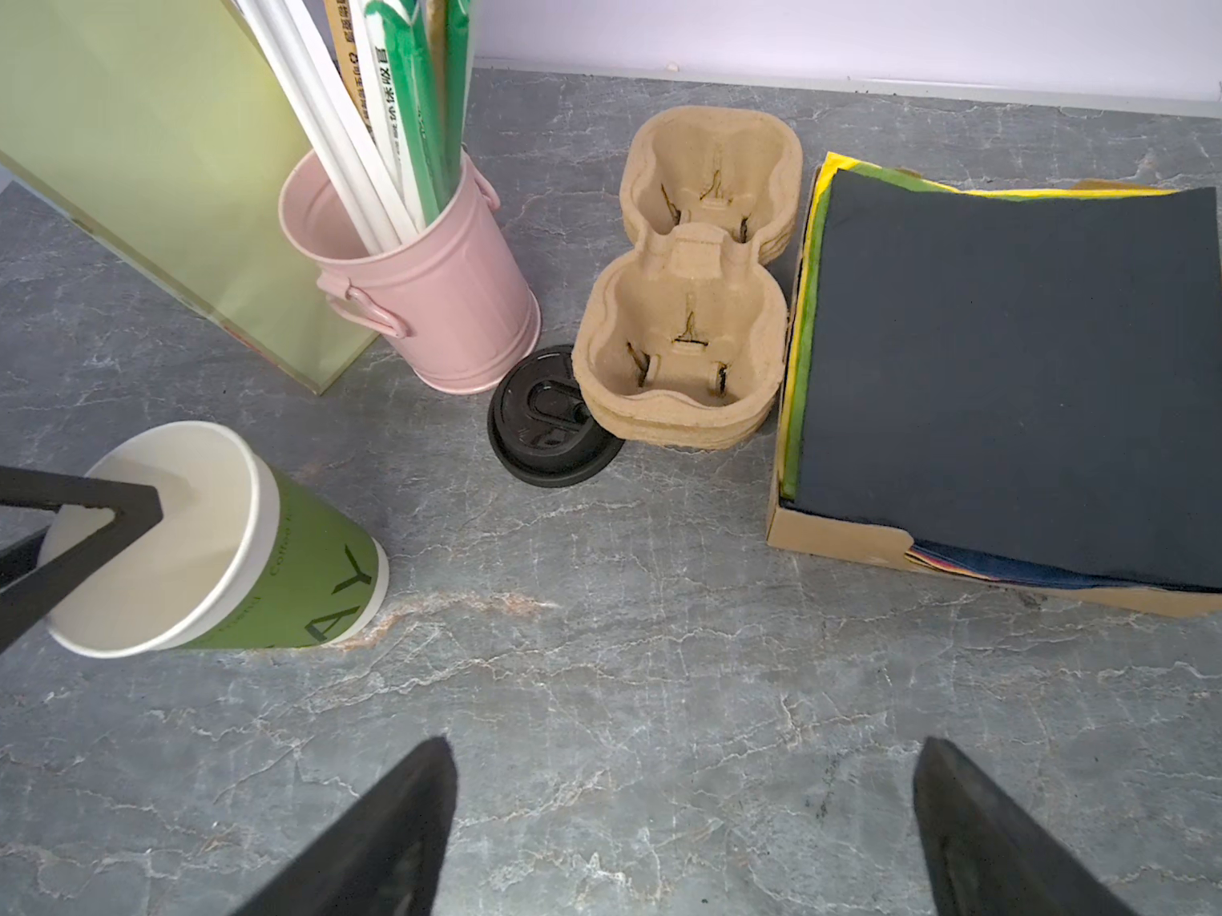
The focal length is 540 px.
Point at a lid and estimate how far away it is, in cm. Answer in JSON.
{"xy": [546, 425], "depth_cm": 31.8}
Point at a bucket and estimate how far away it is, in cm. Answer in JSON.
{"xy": [446, 309], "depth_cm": 28.9}
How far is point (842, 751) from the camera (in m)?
0.259
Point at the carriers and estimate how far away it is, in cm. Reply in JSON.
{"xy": [688, 349], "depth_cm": 32.1}
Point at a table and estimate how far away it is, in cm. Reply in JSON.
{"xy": [655, 664], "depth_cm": 28.1}
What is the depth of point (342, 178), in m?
0.285
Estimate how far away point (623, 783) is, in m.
0.262
